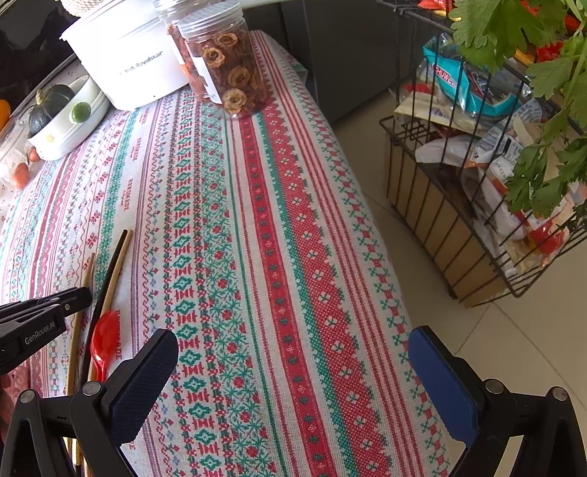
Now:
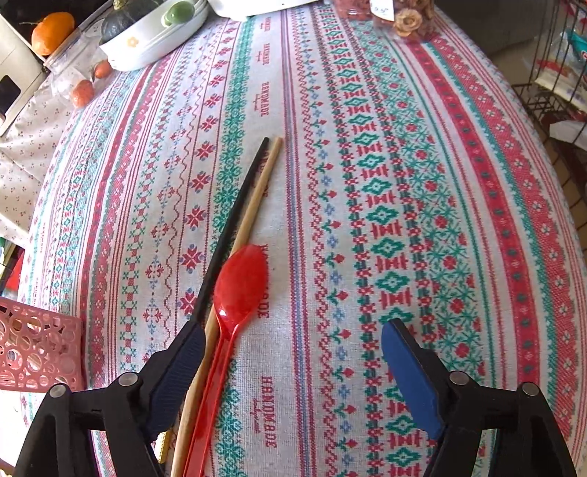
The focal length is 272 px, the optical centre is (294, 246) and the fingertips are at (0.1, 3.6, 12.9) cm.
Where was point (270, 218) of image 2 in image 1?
[122, 291]
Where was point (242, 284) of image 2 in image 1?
[106, 336]
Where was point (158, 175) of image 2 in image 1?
[66, 259]
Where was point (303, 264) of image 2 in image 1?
[138, 322]
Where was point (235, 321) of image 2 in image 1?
[104, 362]
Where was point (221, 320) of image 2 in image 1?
[96, 362]
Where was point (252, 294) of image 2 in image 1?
[112, 343]
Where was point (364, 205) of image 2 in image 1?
[173, 276]
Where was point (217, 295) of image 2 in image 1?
[93, 344]
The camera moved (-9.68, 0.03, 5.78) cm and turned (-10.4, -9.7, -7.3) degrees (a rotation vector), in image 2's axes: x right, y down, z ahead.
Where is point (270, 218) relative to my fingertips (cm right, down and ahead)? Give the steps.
Match in image 1: (122, 291)
Lens distortion: too large to triangulate
Depth ≈ 15.7 cm
Right of the camera = (x - centre x) × depth / focal length = (270 - 294) × 15.7 / 272 = -1.4 cm
Down from the camera = (y - centre y) × depth / focal length = (218 - 246) × 15.7 / 272 = -1.6 cm
Offset = (right, down, depth) - fingertips = (-1.4, -1.6, 15.7) - (0.1, 3.6, 12.9) = (-1.5, -5.2, 2.8) cm
Would the fingertips close on that exact spot? no
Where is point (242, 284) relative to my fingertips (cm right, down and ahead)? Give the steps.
Match in image 1: (106, 336)
Lens distortion: too large to triangulate
Depth ≈ 14.0 cm
Right of the camera = (x - centre x) × depth / focal length = (242 - 294) × 14.0 / 272 = -2.7 cm
Down from the camera = (y - centre y) × depth / focal length = (284 - 246) × 14.0 / 272 = 2.0 cm
Offset = (right, down, depth) - fingertips = (-2.7, 2.0, 14.0) - (0.1, 3.6, 12.9) = (-2.8, -1.6, 1.1) cm
Would the fingertips close on that exact spot? maybe
